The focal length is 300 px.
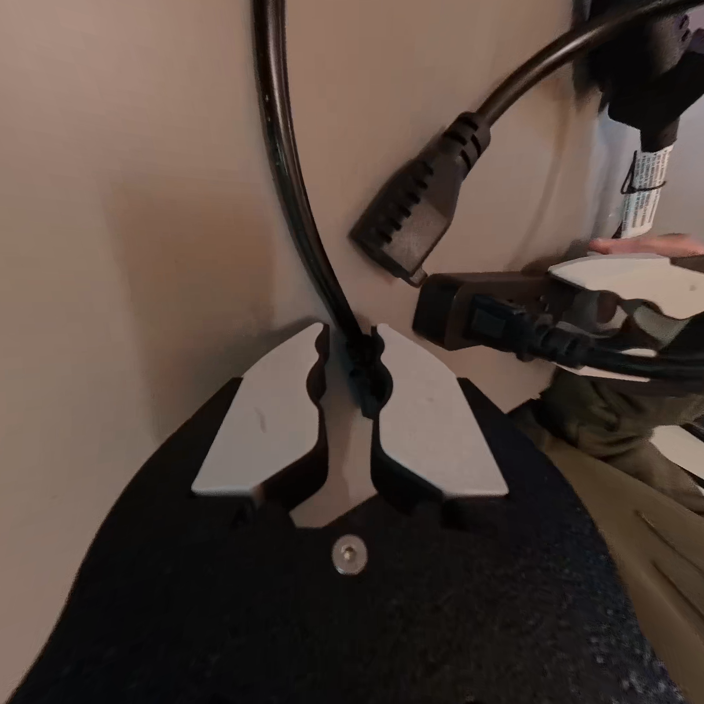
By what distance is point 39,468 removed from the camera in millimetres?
112

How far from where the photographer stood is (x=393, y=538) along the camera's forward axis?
0.051 m

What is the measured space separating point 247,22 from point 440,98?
0.076 m

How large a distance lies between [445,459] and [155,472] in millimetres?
66

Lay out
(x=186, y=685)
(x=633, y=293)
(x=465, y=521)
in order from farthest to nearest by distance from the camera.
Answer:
(x=633, y=293) → (x=465, y=521) → (x=186, y=685)

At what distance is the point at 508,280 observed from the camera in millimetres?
169

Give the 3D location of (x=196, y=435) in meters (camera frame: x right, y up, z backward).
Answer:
(-0.039, -0.021, -0.074)

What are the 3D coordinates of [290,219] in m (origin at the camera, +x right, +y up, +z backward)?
(-0.023, 0.050, -0.111)

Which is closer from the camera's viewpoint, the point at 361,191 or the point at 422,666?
the point at 422,666

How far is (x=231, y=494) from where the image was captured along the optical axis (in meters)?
0.062

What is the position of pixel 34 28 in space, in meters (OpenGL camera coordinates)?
(-0.072, 0.073, -0.067)

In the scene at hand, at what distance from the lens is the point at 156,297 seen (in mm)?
104

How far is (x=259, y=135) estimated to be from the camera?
9.6cm

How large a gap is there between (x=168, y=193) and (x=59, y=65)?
31 mm

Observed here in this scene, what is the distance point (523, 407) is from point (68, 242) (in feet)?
1.525

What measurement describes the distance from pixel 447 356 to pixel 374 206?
0.126m

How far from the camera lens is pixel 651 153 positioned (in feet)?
0.587

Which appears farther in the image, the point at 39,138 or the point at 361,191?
the point at 361,191

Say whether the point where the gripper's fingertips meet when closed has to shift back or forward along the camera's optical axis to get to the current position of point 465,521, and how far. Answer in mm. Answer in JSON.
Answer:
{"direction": "back", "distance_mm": 85}

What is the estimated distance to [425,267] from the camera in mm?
161

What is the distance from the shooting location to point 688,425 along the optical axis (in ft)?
3.699

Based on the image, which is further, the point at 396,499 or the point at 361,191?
the point at 361,191

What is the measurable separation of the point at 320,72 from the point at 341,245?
5.6cm

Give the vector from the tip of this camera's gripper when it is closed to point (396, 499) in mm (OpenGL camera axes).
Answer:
(12, -47, 70)

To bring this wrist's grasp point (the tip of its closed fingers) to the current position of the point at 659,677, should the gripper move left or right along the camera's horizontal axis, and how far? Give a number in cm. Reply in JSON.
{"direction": "right", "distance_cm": 4.3}

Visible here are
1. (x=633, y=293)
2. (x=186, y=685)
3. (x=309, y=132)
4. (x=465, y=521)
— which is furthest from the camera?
(x=633, y=293)

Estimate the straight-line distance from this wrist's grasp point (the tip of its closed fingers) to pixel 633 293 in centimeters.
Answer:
17.3
